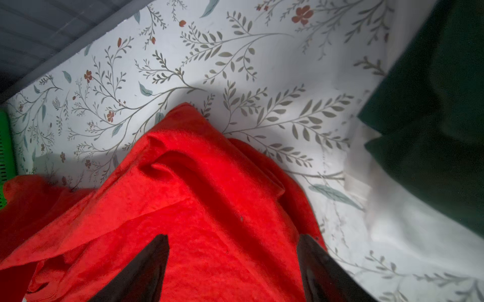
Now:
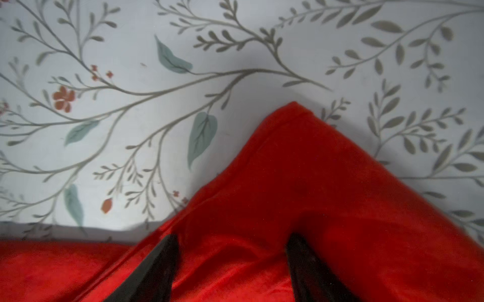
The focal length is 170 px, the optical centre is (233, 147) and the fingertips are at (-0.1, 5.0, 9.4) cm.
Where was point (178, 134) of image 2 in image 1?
[150, 124]
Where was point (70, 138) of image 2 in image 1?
[113, 133]
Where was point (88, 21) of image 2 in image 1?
[116, 81]
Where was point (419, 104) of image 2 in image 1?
[245, 89]
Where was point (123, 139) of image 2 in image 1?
[131, 130]
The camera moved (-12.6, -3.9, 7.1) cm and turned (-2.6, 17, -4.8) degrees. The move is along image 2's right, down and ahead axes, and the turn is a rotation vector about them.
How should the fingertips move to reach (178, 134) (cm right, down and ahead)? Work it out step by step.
In image 1: (150, 124)
Lens distortion: small
Without the rotation = (150, 124) rotated by (2.6, -17, 4.8) degrees = (77, 99)
Disparity in x = 77 - 178 = -101 px
Pixels from centre = 77 - 233 = -156 px
Depth = (focal length * move right - pixels from centre * move ahead) / disparity = (170 * (-12.6) - (-156) * 7.1) / (-101) = (-2142 - (-1107.6)) / (-101) = -1034.4 / (-101) = 10.2 cm
Right of the camera = (x - centre x) * depth / focal length = (178 - 233) * 10.2 / 170 = -3.3 cm
Down from the camera = (y - centre y) * depth / focal length = (134 - 147) * 10.2 / 170 = -0.8 cm
Offset = (right, down, depth) - fingertips = (-3.3, -0.8, 10.2) - (-0.1, 5.0, 9.4) = (-3.2, -5.8, 0.8) cm
Would the fingertips close on that exact spot? no
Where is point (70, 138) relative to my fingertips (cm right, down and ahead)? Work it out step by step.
In image 1: (113, 133)
Lens distortion: small
Without the rotation = (113, 133) rotated by (2.6, -17, 4.8) degrees = (15, 103)
Disparity in x = 15 - 70 = -55 px
Pixels from centre = 15 - 233 = -218 px
Depth = (focal length * move right - pixels from centre * move ahead) / disparity = (170 * (-12.6) - (-218) * 7.1) / (-55) = (-2142 - (-1547.8)) / (-55) = -594.2 / (-55) = 10.8 cm
Right of the camera = (x - centre x) * depth / focal length = (70 - 233) * 10.8 / 170 = -10.4 cm
Down from the camera = (y - centre y) * depth / focal length = (138 - 147) * 10.8 / 170 = -0.6 cm
Offset = (right, down, depth) - fingertips = (-10.4, -0.6, 10.8) - (-0.1, 5.0, 9.4) = (-10.3, -5.6, 1.4) cm
Would the fingertips close on that exact spot? no
